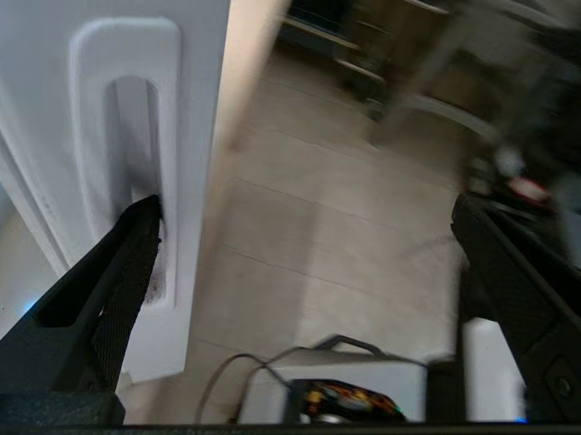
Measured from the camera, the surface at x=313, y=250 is 155.9 cm away.
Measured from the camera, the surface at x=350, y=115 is 204.5 cm away.
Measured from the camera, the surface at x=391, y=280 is 161.2 cm away.
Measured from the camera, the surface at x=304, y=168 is 176.7 cm away.
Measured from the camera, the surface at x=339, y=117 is 201.4 cm away.
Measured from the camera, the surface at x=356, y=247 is 163.8 cm away.
